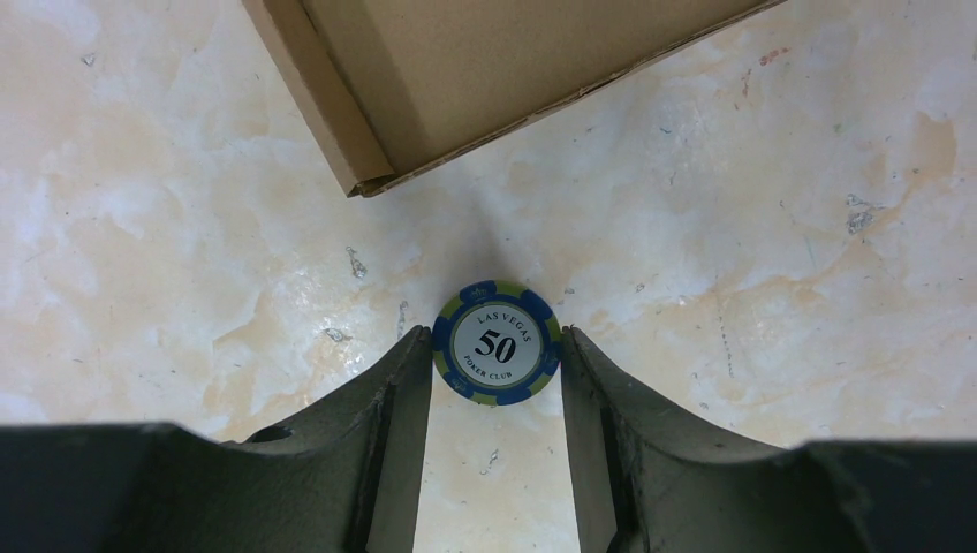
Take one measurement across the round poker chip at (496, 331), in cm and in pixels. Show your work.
True size ≈ 3.9 cm
Endpoints: (496, 280), (496, 404)
Size in pixels = 404 - 280 = 124 px
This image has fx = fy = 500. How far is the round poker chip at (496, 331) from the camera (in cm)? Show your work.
Depth = focal length * true size / size in pixels = 500 * 3.9 / 124 = 15.7 cm
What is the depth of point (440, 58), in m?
0.142
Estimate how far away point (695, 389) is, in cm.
16.4
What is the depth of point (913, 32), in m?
0.136
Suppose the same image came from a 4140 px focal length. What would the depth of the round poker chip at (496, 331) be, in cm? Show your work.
Depth = focal length * true size / size in pixels = 4140 * 3.9 / 124 = 130.2 cm
